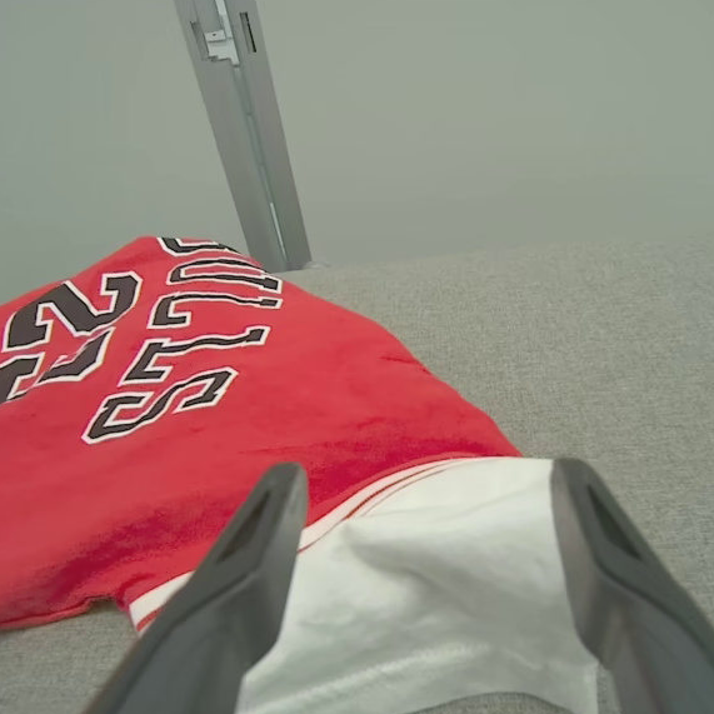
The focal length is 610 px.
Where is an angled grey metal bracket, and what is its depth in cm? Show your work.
Position in the image: (220, 16)
Opposite edges: (212, 131), (277, 112)
Apparent span = √((277 - 212)² + (131 - 112)²) = 68 px
Physical span ≈ 6.5 cm
Distance = focal length × physical span / apparent span = 610 × 6.5 / 68 = 58.3 cm
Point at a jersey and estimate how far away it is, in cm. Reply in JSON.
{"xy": [14, 479], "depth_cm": 25.3}
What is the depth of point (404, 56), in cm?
55.9
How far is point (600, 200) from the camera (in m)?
0.64
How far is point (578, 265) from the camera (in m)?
0.38
